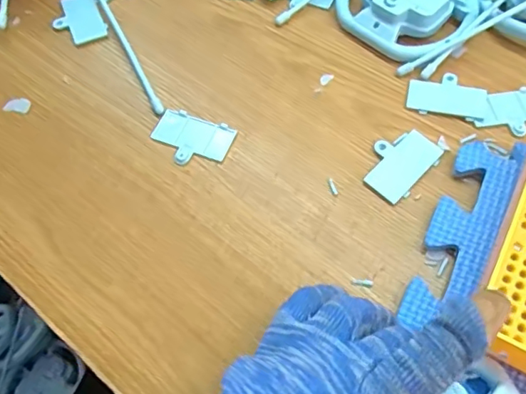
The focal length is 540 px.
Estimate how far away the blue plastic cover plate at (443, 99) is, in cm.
37.5
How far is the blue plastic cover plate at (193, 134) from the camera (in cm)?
35.8
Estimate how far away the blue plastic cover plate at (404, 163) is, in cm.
34.5
